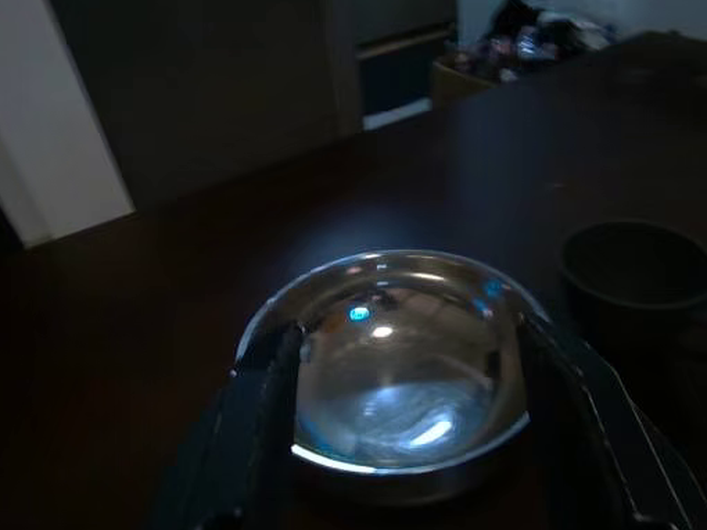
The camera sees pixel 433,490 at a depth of 251 millimetres.
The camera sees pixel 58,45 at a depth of 825 millimetres.
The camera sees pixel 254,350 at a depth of 93 millimetres.
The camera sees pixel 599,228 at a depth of 376 millimetres.
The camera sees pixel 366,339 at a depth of 358 millimetres.
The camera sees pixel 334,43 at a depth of 1011 millimetres.
